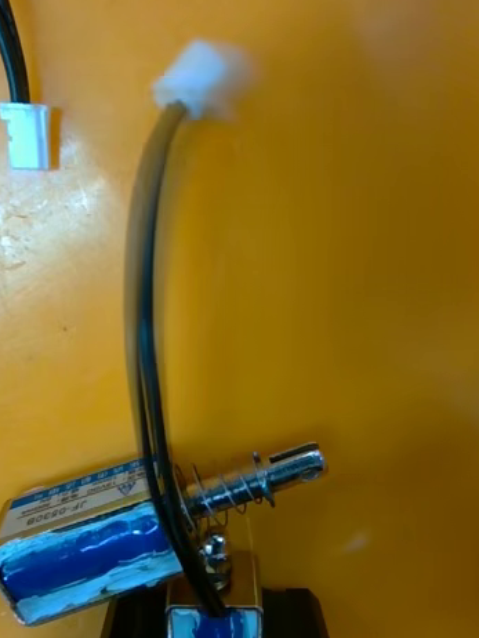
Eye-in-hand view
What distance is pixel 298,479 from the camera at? 85 mm
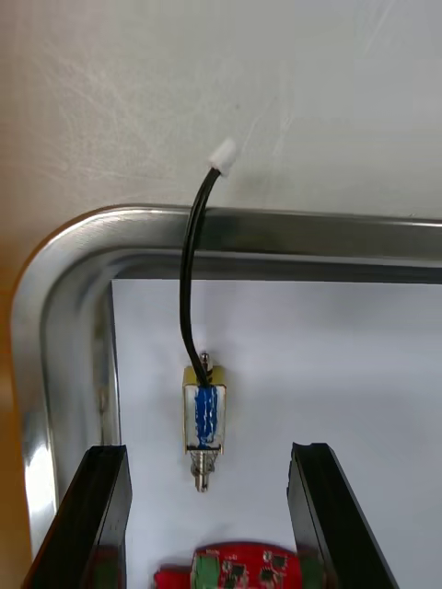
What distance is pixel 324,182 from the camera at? 127 mm
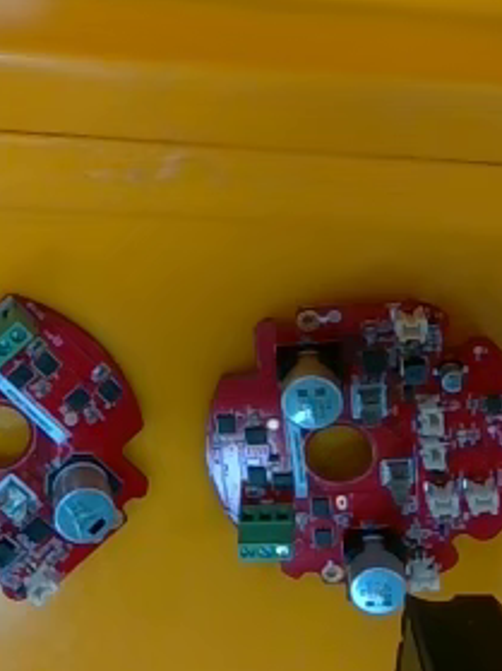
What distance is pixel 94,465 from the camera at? 266 mm
